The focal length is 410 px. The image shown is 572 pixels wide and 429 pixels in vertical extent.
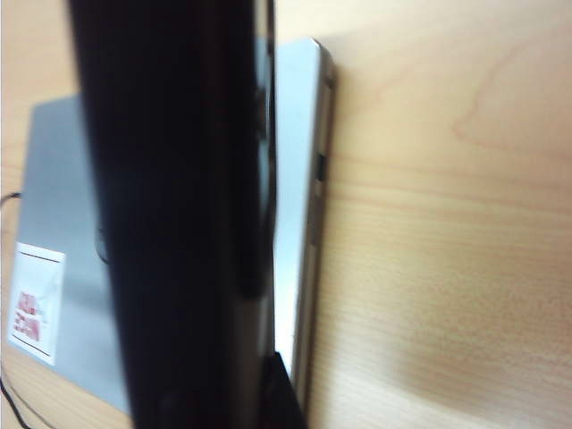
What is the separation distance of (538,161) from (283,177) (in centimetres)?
11.0

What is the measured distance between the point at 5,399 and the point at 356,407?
0.411 m

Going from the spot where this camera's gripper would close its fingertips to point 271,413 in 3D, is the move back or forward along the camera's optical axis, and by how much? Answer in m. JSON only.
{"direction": "back", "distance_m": 0.018}

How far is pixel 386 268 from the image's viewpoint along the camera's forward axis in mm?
190

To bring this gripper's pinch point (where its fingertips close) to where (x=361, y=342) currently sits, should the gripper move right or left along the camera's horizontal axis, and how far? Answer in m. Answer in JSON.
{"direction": "right", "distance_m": 0.042}

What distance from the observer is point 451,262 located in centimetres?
17.4

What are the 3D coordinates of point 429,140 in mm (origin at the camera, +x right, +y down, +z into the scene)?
(62, -33, 184)

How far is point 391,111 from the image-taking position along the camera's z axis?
0.196 metres

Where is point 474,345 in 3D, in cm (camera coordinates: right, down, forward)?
(7.4, 5.4, 16.6)

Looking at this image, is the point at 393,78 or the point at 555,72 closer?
the point at 555,72

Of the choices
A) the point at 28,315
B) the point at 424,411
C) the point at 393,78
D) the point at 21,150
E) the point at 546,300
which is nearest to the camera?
the point at 546,300

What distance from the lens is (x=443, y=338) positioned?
0.567 feet

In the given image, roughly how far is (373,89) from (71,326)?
0.913 feet

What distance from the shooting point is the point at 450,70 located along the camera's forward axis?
0.182m

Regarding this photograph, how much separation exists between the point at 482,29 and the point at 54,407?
42.5 cm

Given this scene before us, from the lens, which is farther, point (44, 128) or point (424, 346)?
point (44, 128)

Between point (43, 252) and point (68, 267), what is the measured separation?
0.046m

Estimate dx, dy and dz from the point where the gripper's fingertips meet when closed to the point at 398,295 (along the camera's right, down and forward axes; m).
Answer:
(0.058, 0.000, 0.090)

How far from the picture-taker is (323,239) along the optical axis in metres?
0.209

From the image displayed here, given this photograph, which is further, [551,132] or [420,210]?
[420,210]

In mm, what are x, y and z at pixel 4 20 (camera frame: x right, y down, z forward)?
(-363, -245, 511)

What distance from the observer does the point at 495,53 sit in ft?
0.563

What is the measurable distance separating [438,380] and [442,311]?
2.9 centimetres

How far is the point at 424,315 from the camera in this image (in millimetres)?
179

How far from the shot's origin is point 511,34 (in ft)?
0.553

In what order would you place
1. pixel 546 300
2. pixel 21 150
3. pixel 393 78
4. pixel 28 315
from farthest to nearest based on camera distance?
pixel 21 150, pixel 28 315, pixel 393 78, pixel 546 300

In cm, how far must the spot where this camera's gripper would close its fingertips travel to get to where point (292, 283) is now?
10.1
